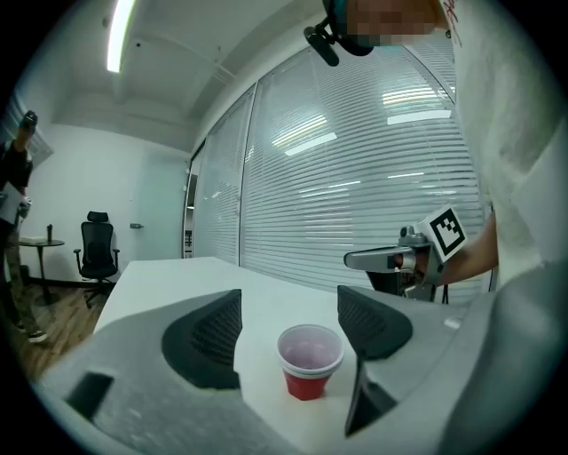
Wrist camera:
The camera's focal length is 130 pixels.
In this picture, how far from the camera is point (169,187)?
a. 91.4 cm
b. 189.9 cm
b.
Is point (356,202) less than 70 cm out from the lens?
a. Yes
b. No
a.
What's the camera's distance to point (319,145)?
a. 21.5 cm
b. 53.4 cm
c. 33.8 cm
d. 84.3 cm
b.
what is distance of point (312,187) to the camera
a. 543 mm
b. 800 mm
a.
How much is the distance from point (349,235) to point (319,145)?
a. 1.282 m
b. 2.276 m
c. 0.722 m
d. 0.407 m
d.
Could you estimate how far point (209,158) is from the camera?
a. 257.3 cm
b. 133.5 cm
b.
